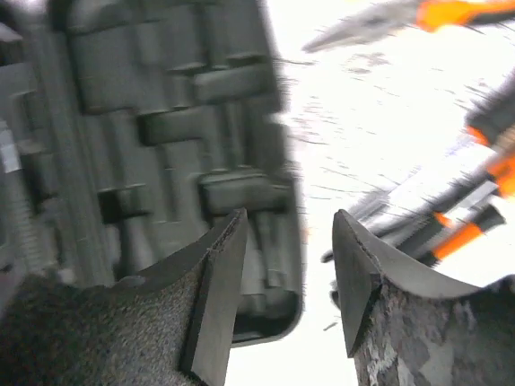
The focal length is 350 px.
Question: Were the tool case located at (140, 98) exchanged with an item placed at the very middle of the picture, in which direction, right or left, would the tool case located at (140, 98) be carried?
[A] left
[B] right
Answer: B

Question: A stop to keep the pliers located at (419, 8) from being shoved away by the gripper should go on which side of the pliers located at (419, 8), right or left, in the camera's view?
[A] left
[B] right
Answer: B

